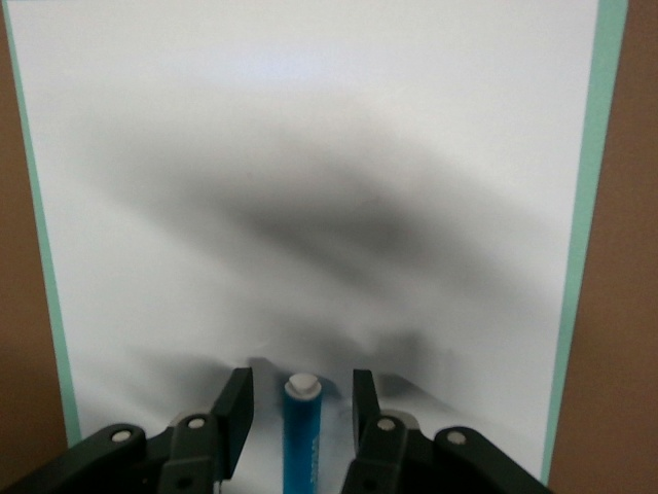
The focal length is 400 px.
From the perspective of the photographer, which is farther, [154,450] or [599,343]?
[599,343]

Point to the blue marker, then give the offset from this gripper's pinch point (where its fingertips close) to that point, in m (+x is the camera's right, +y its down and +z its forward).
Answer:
[303,437], offset (0.000, 0.017, -0.003)

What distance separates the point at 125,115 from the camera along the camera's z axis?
15.2cm

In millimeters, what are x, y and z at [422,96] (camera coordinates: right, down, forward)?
(33, -56, 146)

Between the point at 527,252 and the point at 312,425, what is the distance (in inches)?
4.35

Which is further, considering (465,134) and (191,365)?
(191,365)

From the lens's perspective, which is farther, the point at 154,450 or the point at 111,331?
the point at 111,331

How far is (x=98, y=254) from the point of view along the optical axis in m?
0.165

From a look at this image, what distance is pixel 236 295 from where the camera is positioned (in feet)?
0.544

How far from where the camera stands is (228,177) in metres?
0.156

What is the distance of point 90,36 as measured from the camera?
14.7 cm

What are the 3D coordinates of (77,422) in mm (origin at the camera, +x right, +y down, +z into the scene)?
(-118, 81, 183)

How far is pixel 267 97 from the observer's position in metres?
0.148

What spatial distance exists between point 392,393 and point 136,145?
0.146 m

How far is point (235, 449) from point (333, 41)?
5.73 inches

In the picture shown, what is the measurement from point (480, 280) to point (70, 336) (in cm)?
17.8

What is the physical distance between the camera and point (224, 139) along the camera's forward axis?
15.3cm

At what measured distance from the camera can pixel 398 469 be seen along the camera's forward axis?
91 mm
